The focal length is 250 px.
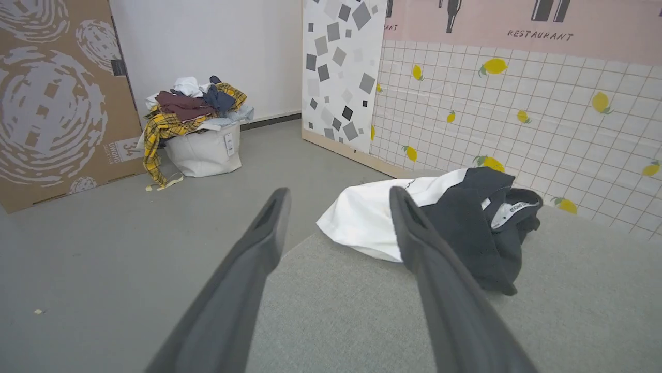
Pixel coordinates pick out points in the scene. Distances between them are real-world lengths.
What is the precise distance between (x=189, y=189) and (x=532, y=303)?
1.24 m

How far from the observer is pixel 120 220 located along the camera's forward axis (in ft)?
3.10

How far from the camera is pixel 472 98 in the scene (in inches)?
36.43

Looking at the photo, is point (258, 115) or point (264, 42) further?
point (258, 115)

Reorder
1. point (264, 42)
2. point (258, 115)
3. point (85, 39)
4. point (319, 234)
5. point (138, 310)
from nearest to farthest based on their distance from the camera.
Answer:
point (319, 234), point (138, 310), point (85, 39), point (264, 42), point (258, 115)

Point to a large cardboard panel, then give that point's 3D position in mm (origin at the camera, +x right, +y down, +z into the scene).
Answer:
[57,98], at (-1023, -297, 893)

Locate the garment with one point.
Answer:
(439, 223)

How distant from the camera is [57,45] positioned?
2.735 feet

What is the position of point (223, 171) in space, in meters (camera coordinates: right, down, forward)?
(-0.533, -0.031, 1.268)

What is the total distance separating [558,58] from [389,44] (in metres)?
0.59

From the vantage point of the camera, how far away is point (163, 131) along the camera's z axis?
1.02 m

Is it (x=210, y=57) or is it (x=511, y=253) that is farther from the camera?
(x=210, y=57)

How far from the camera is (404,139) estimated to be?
3.849 feet

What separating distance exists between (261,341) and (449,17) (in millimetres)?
1099

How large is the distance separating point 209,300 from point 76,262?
41.94 inches

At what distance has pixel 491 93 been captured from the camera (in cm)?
88.0

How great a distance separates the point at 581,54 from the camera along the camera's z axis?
690mm

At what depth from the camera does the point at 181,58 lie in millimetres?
1354

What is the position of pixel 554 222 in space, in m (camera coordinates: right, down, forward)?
(0.375, 0.075, 0.407)
